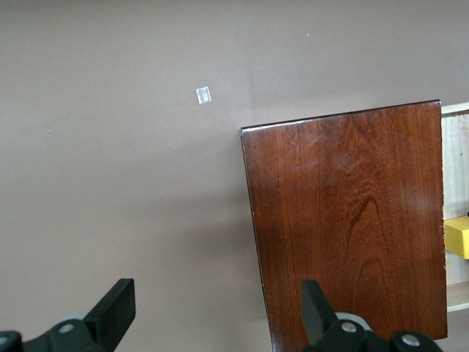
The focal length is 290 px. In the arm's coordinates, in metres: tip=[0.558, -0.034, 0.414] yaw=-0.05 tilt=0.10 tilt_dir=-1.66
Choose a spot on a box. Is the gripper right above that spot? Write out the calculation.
Box: pixel (351, 219)
Where the gripper would land: (232, 172)
Error right in the image ≈ 0.163 m
Error up in the image ≈ -0.033 m
Image right, in the arm's axes = (cos(yaw), sin(yaw)) = (cos(-0.05), sin(-0.05)) = (0.999, -0.050)
Image up, in the arm's axes = (-sin(yaw), cos(yaw)) = (0.050, 0.999)
Move = error right · image right + error up · image up = 0.163 · (0.999, -0.050) + (-0.033) · (0.050, 0.999) = (0.161, -0.041) m
Target = tip + move = (0.558, -0.034) + (0.161, -0.041) = (0.719, -0.075) m
Distance to move = √(0.161² + (-0.041)²) = 0.166 m
Lined up (within 0.02 m)? 0.166 ≥ 0.02, so no
